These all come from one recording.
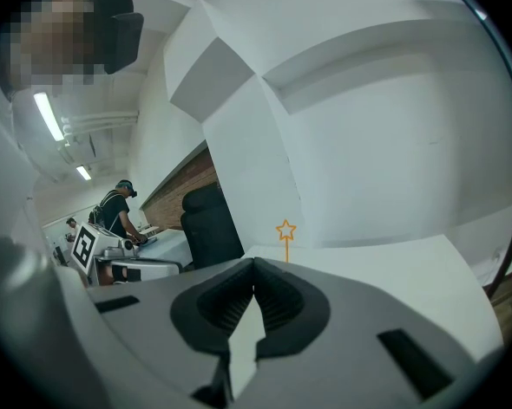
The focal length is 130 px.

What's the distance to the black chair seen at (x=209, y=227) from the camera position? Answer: Its depth is about 895 millimetres.
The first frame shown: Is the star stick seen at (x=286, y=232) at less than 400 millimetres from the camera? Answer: No
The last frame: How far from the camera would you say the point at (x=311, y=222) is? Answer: Maybe 515 millimetres.
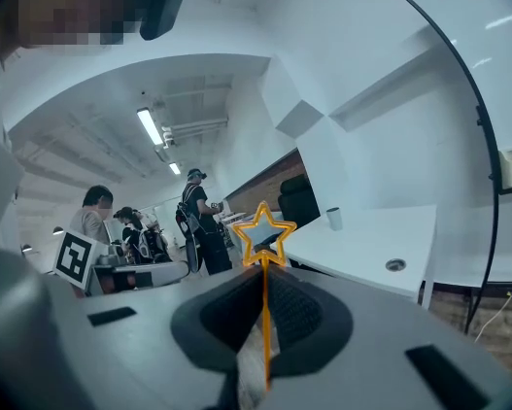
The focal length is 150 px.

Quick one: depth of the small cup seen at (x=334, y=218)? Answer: Depth: 743 millimetres.
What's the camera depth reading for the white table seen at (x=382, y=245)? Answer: It's 447 millimetres away.
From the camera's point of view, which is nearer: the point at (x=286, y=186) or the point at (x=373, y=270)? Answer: It's the point at (x=373, y=270).
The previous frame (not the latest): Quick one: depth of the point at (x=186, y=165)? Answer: I'd say 1136 millimetres.
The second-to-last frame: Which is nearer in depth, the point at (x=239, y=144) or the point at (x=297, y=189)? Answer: The point at (x=297, y=189) is the nearer one.
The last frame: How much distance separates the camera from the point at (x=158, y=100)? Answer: Its depth is about 1744 millimetres.
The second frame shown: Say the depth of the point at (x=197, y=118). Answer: I'd estimate 2715 millimetres.
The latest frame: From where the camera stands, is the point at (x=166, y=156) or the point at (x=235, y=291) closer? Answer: The point at (x=235, y=291) is closer.
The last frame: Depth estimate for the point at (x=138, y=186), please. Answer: Depth: 4484 millimetres.
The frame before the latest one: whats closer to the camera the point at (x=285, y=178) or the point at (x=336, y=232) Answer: The point at (x=285, y=178), by the look of it.
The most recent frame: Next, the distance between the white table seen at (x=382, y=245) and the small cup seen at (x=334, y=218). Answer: 313 millimetres
